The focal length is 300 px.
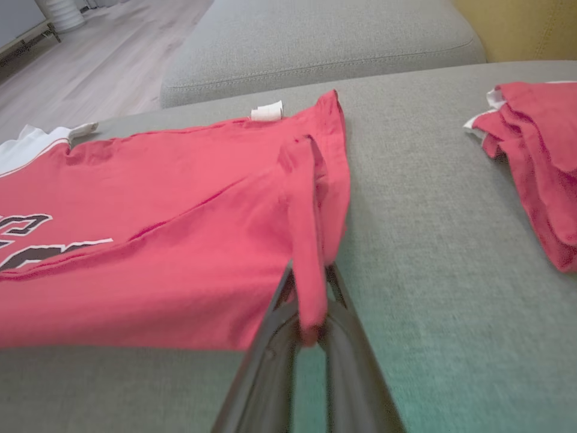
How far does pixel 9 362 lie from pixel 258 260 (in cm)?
15.1

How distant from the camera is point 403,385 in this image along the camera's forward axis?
0.117 meters

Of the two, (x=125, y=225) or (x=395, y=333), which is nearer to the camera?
(x=395, y=333)

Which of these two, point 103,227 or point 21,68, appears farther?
point 21,68

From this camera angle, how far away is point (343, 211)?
16.2 centimetres

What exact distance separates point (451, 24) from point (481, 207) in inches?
17.27

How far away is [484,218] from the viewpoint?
163 millimetres

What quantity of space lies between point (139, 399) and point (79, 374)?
39 millimetres

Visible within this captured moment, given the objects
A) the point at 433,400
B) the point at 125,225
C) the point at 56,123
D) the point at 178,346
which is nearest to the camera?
the point at 433,400

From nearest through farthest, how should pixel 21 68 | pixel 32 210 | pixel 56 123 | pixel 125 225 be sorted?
pixel 125 225 < pixel 32 210 < pixel 56 123 < pixel 21 68

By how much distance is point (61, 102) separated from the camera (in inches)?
60.09

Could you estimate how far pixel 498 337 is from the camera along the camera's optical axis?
12.2 cm

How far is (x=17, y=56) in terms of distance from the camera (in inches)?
95.30

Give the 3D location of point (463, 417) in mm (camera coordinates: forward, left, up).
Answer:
(106, -70, -80)

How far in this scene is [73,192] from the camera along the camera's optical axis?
0.238 m

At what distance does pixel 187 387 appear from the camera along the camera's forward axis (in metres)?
0.132

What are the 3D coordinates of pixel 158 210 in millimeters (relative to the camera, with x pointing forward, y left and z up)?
(198, 84, 3)

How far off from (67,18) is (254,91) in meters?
3.105

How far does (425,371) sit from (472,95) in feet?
0.822

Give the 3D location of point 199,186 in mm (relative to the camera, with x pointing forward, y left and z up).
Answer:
(210, 61, 20)

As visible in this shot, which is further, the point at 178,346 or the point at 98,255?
the point at 98,255

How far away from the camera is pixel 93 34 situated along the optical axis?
2391mm

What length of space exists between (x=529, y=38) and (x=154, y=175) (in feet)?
1.708
